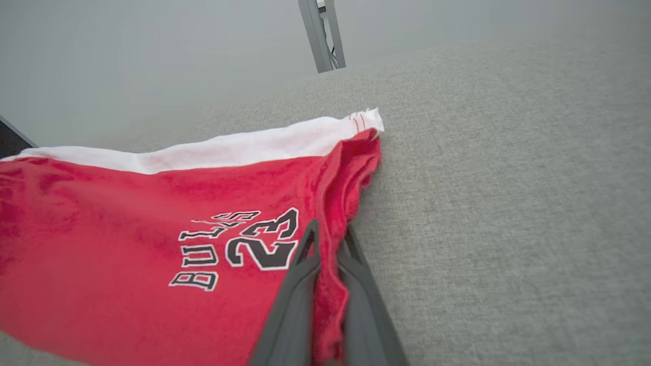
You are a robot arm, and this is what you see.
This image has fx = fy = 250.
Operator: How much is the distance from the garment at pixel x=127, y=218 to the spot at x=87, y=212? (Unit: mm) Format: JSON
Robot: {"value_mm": 44}
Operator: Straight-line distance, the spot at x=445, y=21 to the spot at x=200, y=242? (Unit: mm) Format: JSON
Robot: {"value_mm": 622}
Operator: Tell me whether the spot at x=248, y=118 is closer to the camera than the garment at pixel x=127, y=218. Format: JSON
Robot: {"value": false}
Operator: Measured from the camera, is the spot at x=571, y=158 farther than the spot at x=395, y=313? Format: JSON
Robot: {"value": true}
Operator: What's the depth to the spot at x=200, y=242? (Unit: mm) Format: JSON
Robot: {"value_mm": 127}
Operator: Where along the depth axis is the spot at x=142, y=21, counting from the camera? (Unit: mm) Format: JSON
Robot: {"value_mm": 525}
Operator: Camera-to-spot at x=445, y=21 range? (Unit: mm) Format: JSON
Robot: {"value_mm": 501}
